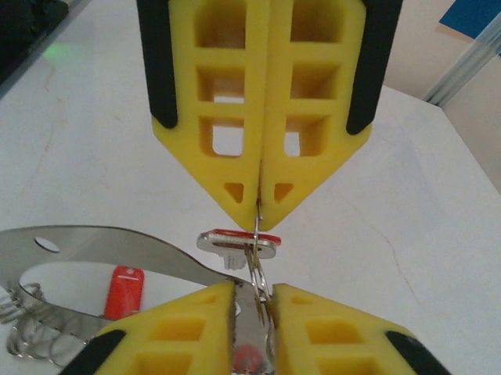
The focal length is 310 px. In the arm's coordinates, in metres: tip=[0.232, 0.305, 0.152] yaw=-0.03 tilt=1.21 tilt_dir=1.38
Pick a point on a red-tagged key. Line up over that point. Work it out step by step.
Red-tagged key: pixel (127, 280)
Where the gripper would land: (168, 374)
Error right in the image: about -0.038 m
Error up in the image: about 0.055 m
Image right, in the arm's axes = (cos(yaw), sin(yaw)) = (cos(-0.03), sin(-0.03)) = (1.000, -0.030)
Image up, in the arm's axes = (-sin(yaw), cos(yaw)) = (0.030, 1.000)
Move = error right * image right + error up * image up = -0.038 * (1.000, -0.030) + 0.055 * (0.030, 1.000) = (-0.036, 0.056) m
Goal = tip + move = (0.232, 0.305) + (-0.036, 0.056) = (0.196, 0.361) m
Distance to move = sqrt((-0.036)^2 + 0.056^2) = 0.067 m
Lined up before moving (within 0.02 m)? 0.067 >= 0.02, so no
